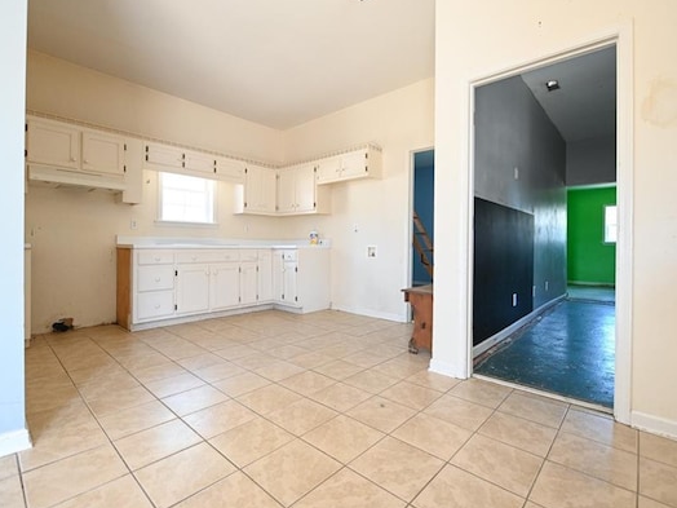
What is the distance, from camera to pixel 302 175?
5.11 meters

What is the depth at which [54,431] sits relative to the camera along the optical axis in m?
1.79

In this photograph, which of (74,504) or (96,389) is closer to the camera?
(74,504)

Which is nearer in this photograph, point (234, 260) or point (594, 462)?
point (594, 462)

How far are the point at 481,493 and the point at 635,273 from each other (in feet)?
4.62

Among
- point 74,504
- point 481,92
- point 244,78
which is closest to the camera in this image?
point 74,504

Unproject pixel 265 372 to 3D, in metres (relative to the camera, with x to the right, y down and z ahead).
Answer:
(-0.54, 0.89, 2.57)

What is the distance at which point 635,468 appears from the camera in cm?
146

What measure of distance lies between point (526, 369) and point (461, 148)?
5.90 feet

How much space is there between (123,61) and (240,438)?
4065mm

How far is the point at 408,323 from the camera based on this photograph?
4207 millimetres

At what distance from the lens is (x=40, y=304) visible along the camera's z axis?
12.0ft

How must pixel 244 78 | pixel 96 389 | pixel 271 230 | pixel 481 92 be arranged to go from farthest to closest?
pixel 271 230
pixel 244 78
pixel 481 92
pixel 96 389

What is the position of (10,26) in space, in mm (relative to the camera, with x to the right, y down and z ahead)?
(-1514, -1055, 1590)

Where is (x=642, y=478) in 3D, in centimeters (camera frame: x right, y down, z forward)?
(127, 94, 139)

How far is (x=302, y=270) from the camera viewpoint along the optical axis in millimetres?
4748

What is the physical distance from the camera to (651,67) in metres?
1.73

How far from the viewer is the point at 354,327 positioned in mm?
4005

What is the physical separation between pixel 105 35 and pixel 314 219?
321cm

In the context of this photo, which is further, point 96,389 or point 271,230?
point 271,230

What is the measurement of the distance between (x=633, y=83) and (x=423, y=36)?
2.05 meters

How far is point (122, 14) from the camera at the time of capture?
295 cm

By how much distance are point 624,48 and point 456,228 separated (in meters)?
1.34
